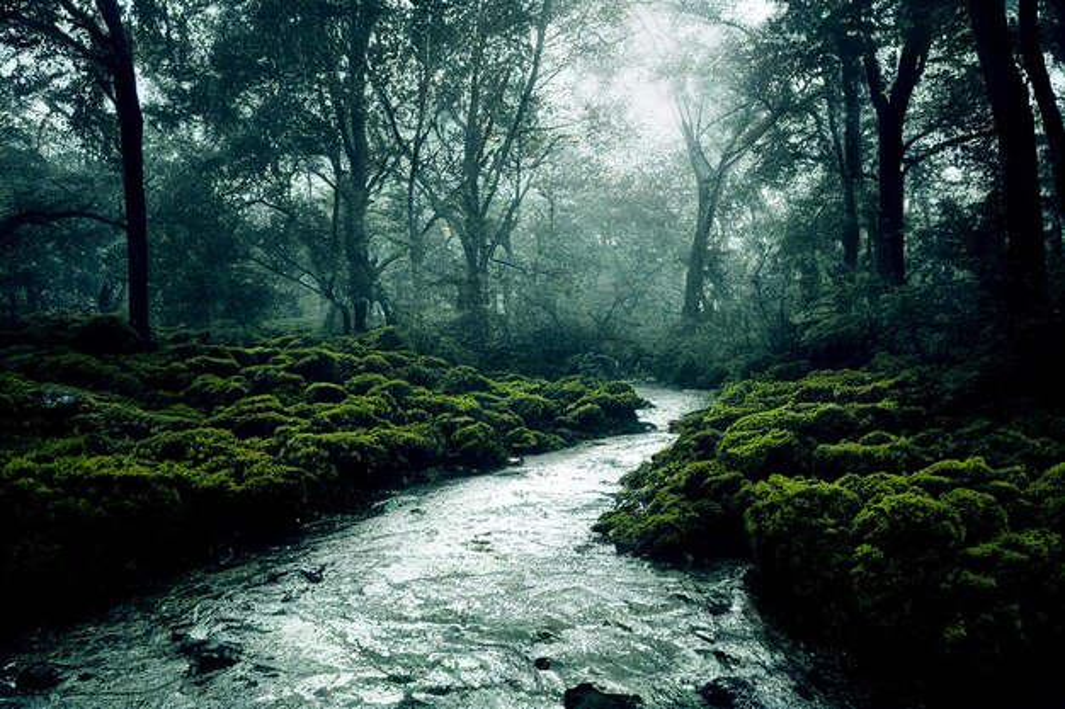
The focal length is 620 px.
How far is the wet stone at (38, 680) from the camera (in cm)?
449.2
